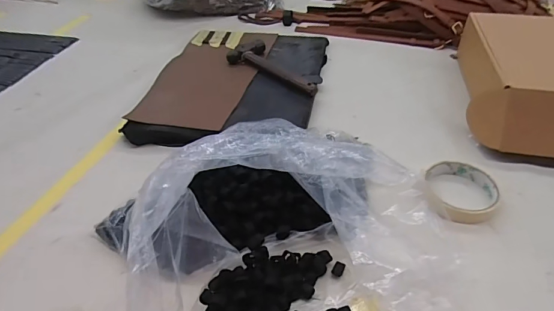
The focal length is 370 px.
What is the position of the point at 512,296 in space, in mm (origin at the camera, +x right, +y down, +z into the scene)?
(221, 133, 352)

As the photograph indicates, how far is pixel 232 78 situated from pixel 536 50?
606 mm

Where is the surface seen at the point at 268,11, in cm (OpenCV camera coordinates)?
(-2.2, -36.4, 94.8)

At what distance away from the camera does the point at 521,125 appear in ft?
1.591

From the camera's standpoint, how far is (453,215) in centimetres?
42.2

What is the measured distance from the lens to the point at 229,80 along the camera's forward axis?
65.7 centimetres

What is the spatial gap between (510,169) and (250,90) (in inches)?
15.27

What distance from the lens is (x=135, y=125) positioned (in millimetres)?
543

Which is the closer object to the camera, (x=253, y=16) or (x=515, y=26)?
(x=515, y=26)

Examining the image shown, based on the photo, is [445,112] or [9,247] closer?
[9,247]

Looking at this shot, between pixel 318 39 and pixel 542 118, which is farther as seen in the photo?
pixel 318 39

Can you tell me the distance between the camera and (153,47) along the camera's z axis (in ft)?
2.457

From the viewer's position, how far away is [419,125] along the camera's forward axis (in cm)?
56.4

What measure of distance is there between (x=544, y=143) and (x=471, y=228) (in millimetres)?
174

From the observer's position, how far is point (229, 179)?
42.8 cm

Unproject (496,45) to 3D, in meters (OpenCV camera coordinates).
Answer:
(0.445, -0.223, 0.758)

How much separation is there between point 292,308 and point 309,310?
0.016 meters

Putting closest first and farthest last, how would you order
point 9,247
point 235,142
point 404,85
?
point 235,142 < point 9,247 < point 404,85

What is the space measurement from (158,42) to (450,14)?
603mm

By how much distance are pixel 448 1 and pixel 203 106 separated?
576mm

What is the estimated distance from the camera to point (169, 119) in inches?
22.12

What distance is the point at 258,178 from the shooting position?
426mm

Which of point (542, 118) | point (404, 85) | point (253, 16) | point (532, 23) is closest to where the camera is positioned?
point (542, 118)
